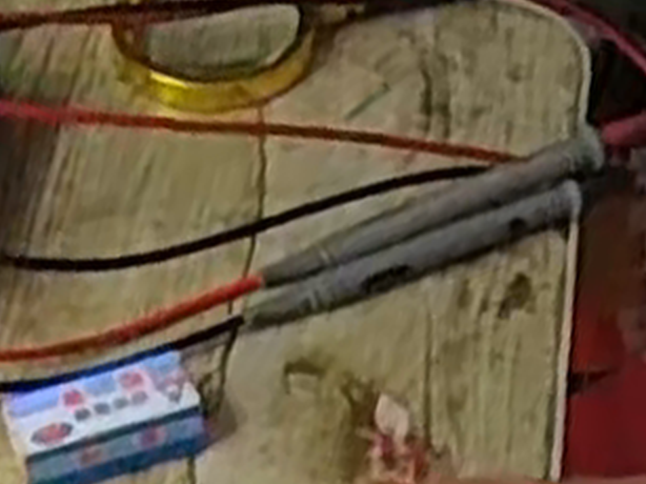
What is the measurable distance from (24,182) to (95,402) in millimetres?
103

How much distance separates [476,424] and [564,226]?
8.0 cm

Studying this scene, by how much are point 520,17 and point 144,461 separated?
0.730ft

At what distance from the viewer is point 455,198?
1.539 feet

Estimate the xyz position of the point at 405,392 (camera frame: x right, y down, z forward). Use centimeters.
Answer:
(2.3, 4.2, 43.5)

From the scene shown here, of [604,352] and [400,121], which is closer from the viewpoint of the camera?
[400,121]

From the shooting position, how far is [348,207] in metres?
0.462

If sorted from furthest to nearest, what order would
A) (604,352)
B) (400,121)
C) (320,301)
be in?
(604,352) → (400,121) → (320,301)

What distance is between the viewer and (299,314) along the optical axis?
0.450 meters

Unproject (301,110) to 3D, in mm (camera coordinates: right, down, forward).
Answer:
(-7, -42, 508)

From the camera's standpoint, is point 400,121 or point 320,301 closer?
point 320,301

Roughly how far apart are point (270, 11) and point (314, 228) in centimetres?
9.5

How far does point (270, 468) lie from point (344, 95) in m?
0.147

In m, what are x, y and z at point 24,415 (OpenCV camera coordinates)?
(-0.078, 0.045, 0.401)

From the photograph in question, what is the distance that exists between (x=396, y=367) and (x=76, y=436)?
0.312 ft

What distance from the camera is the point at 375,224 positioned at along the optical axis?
46.5cm

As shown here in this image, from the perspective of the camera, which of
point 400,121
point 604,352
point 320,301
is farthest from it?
point 604,352

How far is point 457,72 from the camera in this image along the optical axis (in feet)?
1.739

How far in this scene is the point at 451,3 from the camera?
1.800ft

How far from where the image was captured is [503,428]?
428mm

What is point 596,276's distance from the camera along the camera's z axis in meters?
0.800

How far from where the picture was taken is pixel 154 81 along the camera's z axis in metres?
0.513
